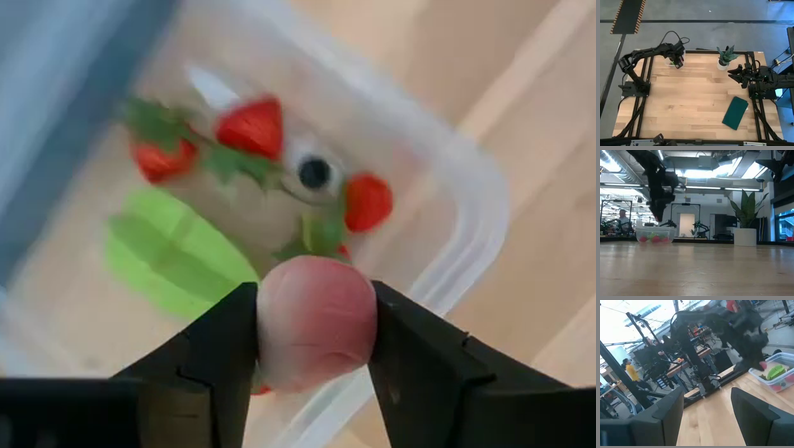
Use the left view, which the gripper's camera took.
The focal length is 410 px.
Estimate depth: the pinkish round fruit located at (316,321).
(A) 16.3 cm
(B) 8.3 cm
B
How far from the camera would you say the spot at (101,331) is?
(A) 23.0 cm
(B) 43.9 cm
A
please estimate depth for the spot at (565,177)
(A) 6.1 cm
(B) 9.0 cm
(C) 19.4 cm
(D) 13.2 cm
C
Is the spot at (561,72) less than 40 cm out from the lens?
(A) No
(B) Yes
B
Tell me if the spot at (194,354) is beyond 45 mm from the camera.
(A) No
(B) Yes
B
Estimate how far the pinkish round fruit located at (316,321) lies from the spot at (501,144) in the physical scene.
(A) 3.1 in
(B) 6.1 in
B
